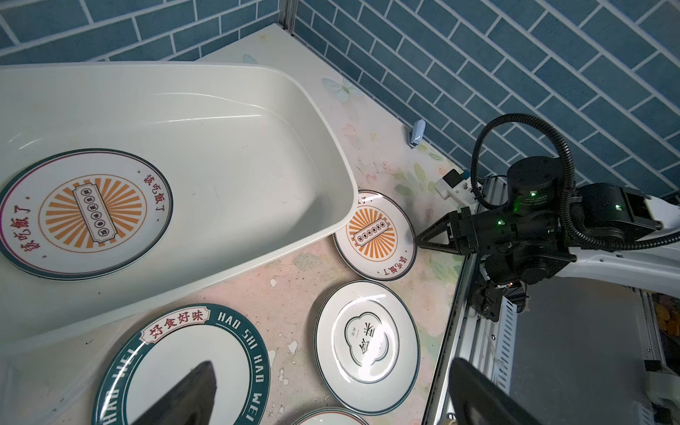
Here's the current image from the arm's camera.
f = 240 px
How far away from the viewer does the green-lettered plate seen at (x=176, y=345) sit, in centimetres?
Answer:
30.2 centimetres.
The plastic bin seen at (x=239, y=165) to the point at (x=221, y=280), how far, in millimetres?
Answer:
231 millimetres.
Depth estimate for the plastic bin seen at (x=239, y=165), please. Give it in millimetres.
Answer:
428 millimetres.
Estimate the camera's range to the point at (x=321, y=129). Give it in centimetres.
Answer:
42.6 centimetres.
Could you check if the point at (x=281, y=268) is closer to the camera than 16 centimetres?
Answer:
Nope.
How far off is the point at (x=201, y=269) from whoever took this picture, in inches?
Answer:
13.6 inches.
